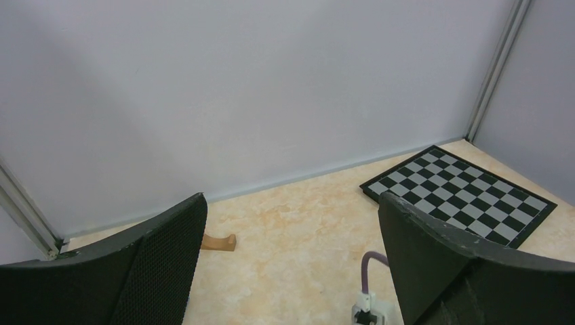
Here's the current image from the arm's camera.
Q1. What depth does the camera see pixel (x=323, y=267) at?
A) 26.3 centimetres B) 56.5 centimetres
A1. B

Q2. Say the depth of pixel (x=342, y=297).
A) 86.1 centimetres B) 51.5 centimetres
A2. B

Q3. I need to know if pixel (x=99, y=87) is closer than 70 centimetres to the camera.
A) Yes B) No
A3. A

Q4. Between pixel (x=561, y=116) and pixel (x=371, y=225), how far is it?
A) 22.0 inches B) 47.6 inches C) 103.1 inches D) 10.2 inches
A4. A

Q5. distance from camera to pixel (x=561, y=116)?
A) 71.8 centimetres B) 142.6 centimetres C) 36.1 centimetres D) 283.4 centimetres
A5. A

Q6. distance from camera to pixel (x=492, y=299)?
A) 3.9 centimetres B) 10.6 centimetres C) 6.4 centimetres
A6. C

